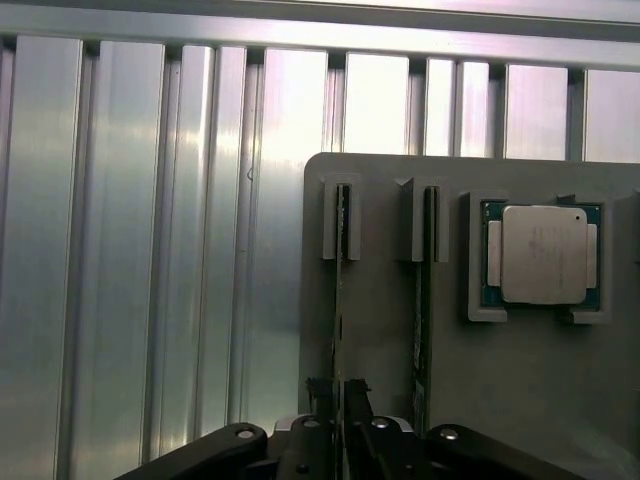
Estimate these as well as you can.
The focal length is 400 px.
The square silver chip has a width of 38 mm.
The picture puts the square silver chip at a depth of 170 mm.
